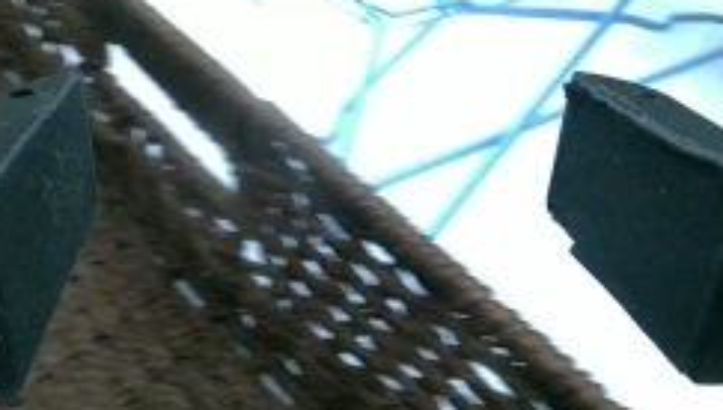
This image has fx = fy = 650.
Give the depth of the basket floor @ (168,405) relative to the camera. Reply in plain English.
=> The distance from the camera to the basket floor @ (168,405) is 234 mm.
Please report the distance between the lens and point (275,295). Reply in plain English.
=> The picture puts point (275,295) at a depth of 218 mm.
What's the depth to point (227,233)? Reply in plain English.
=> The depth at point (227,233) is 222 mm.
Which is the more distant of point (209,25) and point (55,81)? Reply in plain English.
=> Checking point (209,25) against point (55,81), the farther from the camera turns out to be point (209,25).
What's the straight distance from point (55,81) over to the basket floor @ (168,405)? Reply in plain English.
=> The straight-line distance between point (55,81) and the basket floor @ (168,405) is 170 mm.
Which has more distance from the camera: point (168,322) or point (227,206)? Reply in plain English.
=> Of the two, point (227,206) and point (168,322), the farther is point (168,322).
